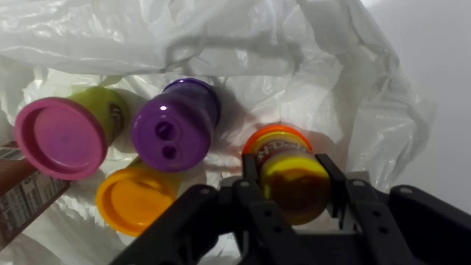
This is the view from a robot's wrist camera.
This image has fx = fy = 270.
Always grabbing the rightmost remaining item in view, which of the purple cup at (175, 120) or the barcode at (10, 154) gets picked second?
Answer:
The barcode
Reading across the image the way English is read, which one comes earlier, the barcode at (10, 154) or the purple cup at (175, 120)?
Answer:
The barcode
